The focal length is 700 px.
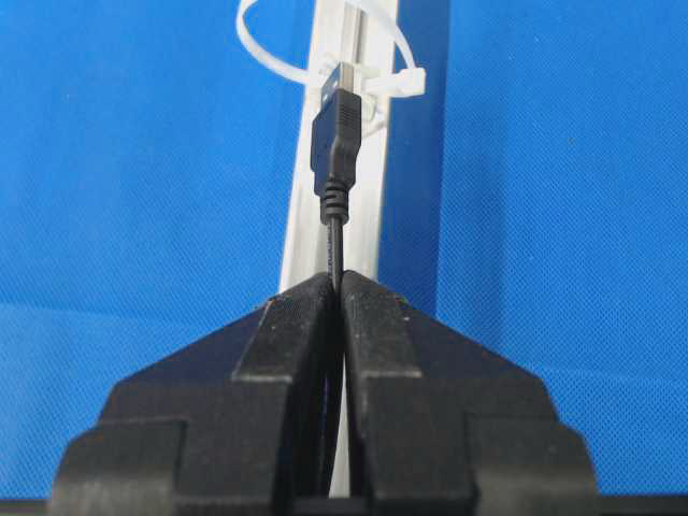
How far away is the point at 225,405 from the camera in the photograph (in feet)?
0.247

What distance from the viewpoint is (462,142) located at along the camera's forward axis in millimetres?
264

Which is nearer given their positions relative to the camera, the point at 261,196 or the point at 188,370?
the point at 188,370

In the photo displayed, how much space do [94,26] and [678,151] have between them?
0.233 metres

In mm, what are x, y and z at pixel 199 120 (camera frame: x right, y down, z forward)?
(-53, -55, 264)

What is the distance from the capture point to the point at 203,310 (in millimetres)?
237

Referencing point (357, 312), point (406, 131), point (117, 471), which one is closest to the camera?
point (117, 471)

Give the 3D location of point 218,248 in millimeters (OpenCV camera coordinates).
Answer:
(-42, -7, 245)

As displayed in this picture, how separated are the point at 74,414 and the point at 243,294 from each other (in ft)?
0.217

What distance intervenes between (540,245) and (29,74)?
20.3 centimetres

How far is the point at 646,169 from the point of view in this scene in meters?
0.263

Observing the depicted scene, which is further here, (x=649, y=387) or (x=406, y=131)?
(x=406, y=131)

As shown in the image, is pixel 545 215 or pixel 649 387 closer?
pixel 649 387

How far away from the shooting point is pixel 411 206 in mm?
254

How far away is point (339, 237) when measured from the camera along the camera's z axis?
160mm

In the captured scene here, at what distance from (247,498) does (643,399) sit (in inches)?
7.94

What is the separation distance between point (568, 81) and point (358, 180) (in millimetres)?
106

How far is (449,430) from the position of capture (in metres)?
0.073

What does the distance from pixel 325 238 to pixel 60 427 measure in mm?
103

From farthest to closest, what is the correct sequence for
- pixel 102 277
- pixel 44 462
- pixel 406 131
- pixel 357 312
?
pixel 406 131
pixel 102 277
pixel 44 462
pixel 357 312

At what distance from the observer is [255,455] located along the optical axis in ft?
0.223

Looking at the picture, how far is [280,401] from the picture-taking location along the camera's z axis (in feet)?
0.250

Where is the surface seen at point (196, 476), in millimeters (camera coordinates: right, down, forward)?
(-13, 19, 65)
